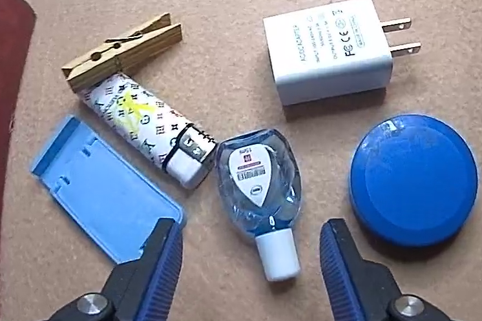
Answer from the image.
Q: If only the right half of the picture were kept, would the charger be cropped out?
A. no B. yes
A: A
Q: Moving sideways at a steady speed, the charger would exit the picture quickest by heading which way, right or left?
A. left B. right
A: B
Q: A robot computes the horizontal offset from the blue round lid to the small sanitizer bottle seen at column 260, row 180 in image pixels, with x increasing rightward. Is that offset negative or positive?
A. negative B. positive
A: A
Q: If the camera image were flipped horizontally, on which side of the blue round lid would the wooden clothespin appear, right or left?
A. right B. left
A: A
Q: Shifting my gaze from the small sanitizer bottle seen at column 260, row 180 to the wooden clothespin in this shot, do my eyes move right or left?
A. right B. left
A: B
